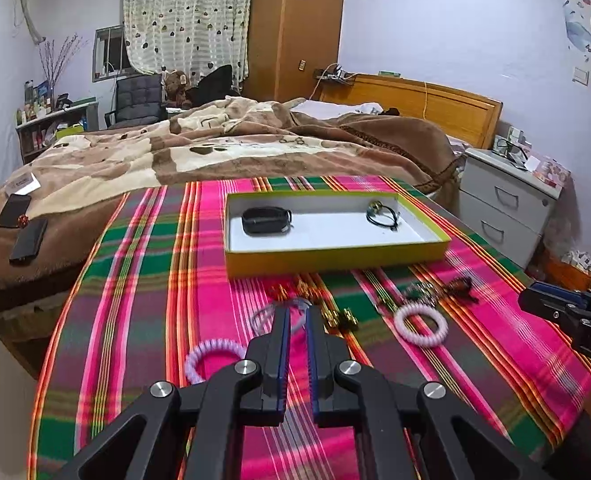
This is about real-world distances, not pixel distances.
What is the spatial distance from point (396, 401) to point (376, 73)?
82.34 inches

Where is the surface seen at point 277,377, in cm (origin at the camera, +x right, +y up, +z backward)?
(-0.5, -4.1, -7.4)

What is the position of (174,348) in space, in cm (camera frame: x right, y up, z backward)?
(-9.9, -8.8, -19.5)

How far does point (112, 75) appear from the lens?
5.865 feet

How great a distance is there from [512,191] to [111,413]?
3.659ft

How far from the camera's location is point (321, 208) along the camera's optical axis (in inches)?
16.60

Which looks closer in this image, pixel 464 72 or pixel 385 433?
pixel 385 433

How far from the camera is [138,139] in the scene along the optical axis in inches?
38.30

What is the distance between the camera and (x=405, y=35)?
4.347 ft

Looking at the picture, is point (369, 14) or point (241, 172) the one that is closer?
point (241, 172)

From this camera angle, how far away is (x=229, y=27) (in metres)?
2.031

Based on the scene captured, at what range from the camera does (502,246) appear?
79.8 centimetres

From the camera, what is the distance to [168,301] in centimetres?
23.8

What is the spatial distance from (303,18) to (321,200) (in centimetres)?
209.8

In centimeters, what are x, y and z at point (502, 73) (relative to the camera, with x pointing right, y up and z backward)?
(106.0, 86.4, -90.1)

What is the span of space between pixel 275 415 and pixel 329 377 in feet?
0.064

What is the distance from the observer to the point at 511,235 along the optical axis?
761 mm

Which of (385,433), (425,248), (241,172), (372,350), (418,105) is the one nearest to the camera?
(385,433)

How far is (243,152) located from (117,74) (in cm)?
219.1

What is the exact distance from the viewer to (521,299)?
155 mm

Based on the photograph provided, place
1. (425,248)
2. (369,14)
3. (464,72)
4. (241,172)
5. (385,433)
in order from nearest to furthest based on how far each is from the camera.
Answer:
(385,433)
(425,248)
(241,172)
(464,72)
(369,14)

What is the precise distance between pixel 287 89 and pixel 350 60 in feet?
1.897
